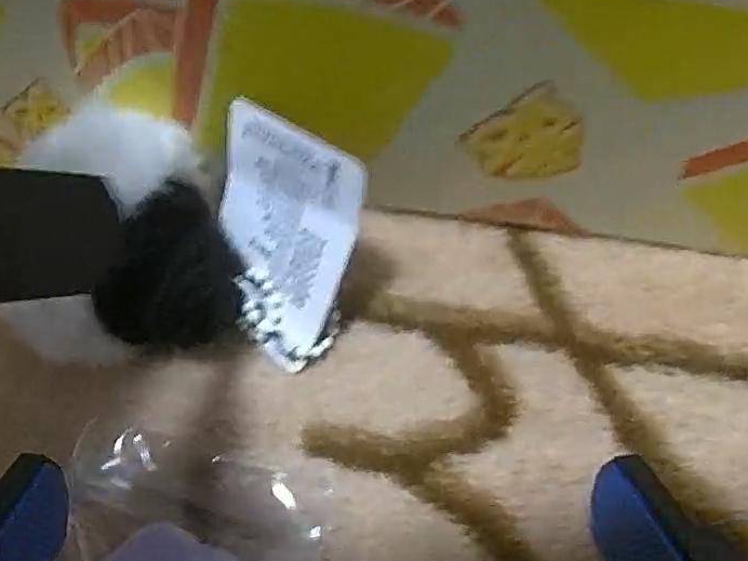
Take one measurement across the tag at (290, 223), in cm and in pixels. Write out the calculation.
True size ~ 5.1 cm
Endpoints: (277, 362), (299, 129)
Size in the image = sqrt((299 - 277)**2 + (362 - 129)**2) = 234 px
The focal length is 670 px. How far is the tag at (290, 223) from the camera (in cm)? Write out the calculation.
Depth = focal length * true size / size in the image = 670 * 5.1 / 234 = 14.6 cm
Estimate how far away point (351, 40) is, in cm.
11.7
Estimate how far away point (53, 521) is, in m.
0.10
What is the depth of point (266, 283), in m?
0.15
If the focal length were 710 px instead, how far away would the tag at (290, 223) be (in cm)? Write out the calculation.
Depth = focal length * true size / size in the image = 710 * 5.1 / 234 = 15.5 cm
